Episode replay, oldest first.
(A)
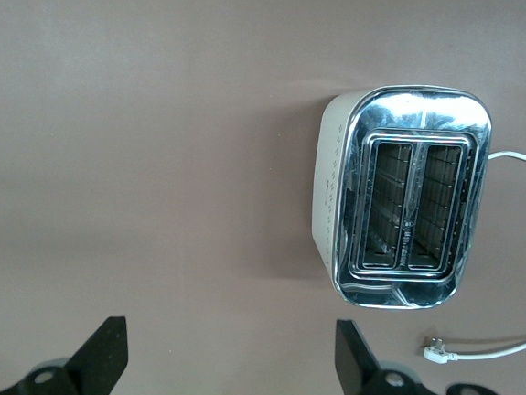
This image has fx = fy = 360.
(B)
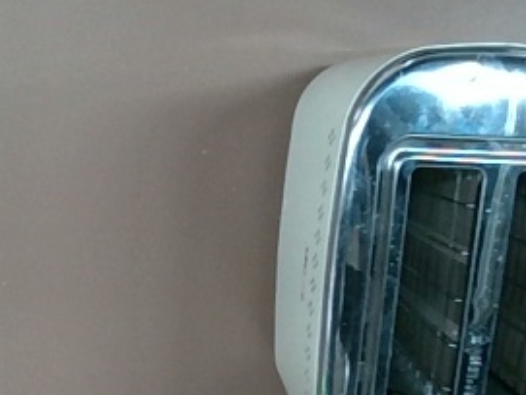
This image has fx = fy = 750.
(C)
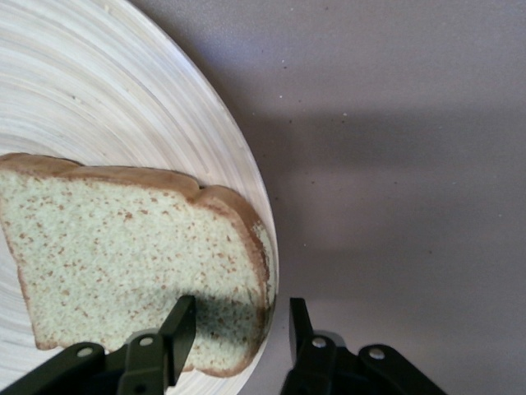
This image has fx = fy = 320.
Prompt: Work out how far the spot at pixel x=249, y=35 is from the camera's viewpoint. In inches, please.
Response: 6.0

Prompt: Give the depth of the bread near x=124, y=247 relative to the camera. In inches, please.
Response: 5.8

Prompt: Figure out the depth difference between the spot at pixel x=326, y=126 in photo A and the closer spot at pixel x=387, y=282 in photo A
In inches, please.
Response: 2.7

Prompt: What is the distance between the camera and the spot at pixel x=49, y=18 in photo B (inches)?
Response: 20.2

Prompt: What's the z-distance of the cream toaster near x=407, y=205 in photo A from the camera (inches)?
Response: 15.3

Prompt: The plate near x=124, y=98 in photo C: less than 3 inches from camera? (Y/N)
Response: N.

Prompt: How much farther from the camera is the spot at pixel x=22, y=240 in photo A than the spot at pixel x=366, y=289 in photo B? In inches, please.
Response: 7.0

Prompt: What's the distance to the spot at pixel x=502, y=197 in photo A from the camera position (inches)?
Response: 22.3

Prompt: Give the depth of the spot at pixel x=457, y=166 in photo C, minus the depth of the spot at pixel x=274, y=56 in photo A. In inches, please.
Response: -13.2

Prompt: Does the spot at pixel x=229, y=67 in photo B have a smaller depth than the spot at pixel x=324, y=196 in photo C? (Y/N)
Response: N.

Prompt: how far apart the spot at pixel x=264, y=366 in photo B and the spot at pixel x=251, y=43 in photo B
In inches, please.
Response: 9.3

